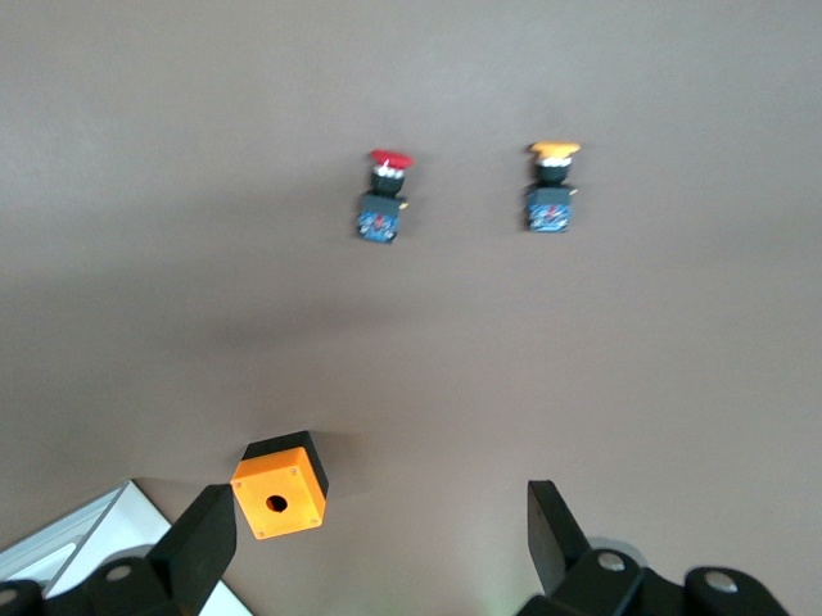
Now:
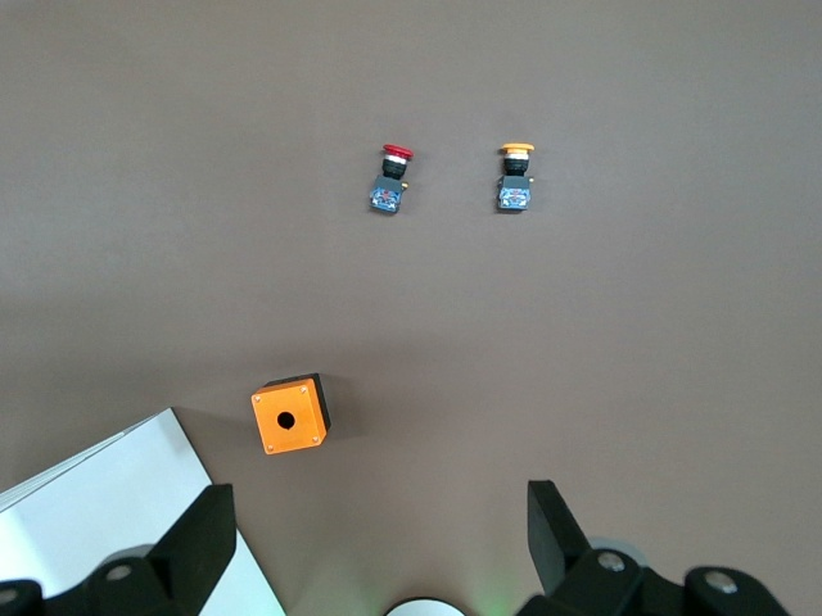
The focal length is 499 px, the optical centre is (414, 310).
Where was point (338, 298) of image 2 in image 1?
[324, 345]
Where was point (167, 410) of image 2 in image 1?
[128, 484]
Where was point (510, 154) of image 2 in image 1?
[544, 159]
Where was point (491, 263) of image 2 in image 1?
[516, 294]
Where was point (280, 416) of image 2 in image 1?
[269, 500]
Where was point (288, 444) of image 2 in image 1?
[282, 527]
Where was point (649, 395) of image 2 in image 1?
[694, 428]
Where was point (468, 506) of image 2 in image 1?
[488, 550]
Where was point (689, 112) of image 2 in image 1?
[782, 85]
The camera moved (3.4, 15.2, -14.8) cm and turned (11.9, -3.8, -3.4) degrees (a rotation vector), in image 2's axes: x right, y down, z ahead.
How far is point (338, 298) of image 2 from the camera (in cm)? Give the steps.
Match in image 1: (324, 345)
Lens distortion: small
Corrected for the turn = (324, 345) rotated by (-11.9, 3.8, 3.4) degrees = (350, 447)
Parallax in y = 447 - 298 = 149 px
Pixels from centre = 447 - 310 = 137 px
Depth = (focal length × move down - pixels from centre × move ahead) / parallax = (499 × 15.2 - 137 × (-14.8)) / 149 = (7584.8 - (-2027.6)) / 149 = 9612.4 / 149 = 64.5 cm
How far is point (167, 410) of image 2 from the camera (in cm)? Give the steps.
Match in image 1: (128, 484)
Lens distortion: small
Corrected for the turn = (128, 484) rotated by (-11.9, 3.8, 3.4) degrees = (132, 583)
Parallax in y = 583 - 410 = 173 px
Pixels from centre = 583 - 310 = 273 px
Depth = (focal length × move down - pixels from centre × move ahead) / parallax = (499 × 15.2 - 273 × (-14.8)) / 173 = (7584.8 - (-4040.4)) / 173 = 11625.2 / 173 = 67.2 cm
